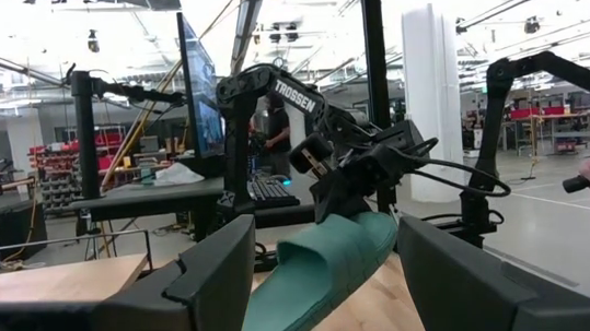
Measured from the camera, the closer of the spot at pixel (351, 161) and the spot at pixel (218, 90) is the spot at pixel (351, 161).
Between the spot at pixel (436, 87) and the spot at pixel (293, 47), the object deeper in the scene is the spot at pixel (293, 47).
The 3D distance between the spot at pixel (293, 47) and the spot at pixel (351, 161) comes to 4.65 m.
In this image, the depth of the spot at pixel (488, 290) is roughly 0.06 m.
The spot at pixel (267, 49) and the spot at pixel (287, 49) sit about 0.27 m from each other.
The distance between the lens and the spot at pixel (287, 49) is 4.84 m.
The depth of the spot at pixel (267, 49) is 4.81 m.
